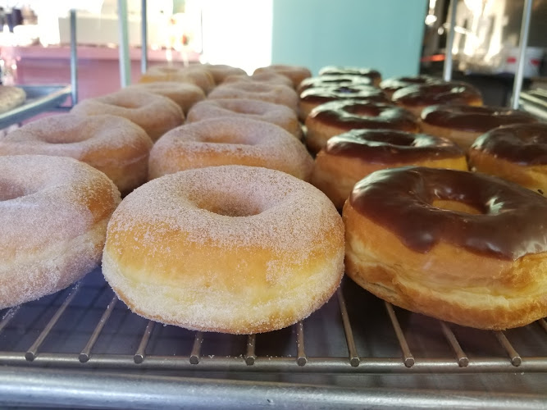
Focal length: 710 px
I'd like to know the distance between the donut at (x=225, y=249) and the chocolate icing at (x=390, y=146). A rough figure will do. 6 in
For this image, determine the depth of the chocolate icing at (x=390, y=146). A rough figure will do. 15 in
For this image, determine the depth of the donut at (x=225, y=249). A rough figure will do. 11 in
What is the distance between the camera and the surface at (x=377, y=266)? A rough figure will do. 13 in
